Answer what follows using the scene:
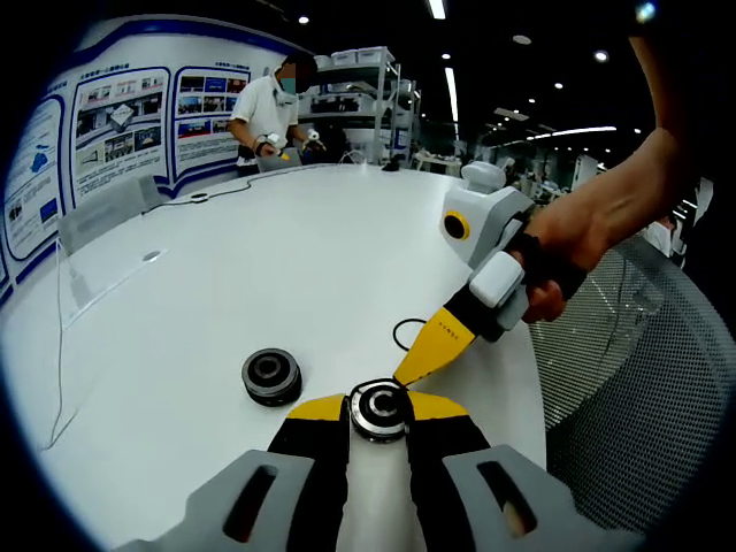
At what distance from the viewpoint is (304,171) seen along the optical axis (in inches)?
46.53

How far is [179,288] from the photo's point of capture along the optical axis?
9.79 inches

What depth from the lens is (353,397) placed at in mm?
143

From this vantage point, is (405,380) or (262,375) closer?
(405,380)

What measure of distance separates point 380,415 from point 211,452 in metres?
0.12

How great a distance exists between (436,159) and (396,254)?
5440 mm

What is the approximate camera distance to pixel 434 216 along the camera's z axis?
0.55m

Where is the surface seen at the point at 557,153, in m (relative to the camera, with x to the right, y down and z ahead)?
(4.808, -3.380, 4.369)

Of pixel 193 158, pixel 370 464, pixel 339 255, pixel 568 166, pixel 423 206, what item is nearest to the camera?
pixel 370 464

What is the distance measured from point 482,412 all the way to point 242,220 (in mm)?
543

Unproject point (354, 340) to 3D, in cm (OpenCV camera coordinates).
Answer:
(-1.6, 5.1, 20.9)

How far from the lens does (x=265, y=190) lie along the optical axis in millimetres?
746

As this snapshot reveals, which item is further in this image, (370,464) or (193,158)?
(193,158)

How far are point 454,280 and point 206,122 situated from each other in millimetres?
2553

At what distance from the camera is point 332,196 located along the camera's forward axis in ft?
2.18

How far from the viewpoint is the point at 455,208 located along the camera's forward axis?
0.631 ft

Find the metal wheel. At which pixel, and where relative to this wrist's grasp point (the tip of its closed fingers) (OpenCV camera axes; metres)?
(378,409), offset (0.000, 0.020, 0.021)

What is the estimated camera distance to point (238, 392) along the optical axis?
0.15 metres
